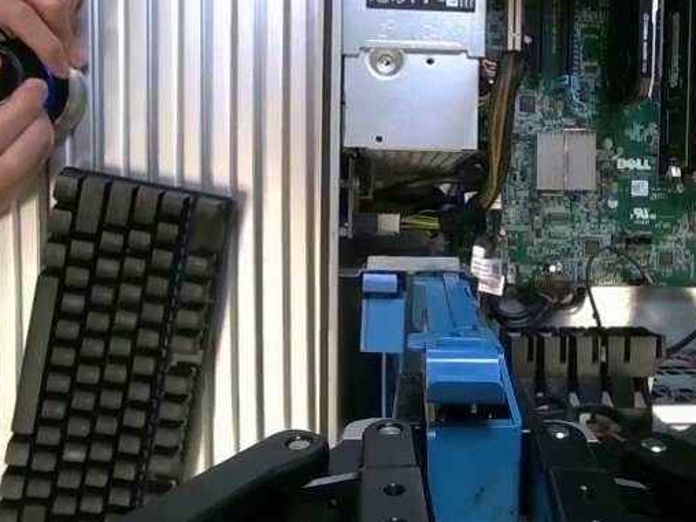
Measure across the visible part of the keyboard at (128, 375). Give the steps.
Actual span: about 12.3 cm
Endpoints: (24, 356), (199, 388)
Apparent span = sqrt((199 - 24)^2 + (388 - 356)^2) = 178 px
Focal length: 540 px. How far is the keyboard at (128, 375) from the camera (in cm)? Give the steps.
Distance = focal length * actual span / apparent span = 540 * 12.3 / 178 = 37.3 cm
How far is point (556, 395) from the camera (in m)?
0.328
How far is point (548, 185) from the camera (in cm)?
39.5
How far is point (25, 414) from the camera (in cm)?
38.1
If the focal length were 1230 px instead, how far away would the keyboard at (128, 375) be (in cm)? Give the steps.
Distance = focal length * actual span / apparent span = 1230 * 12.3 / 178 = 85.0 cm
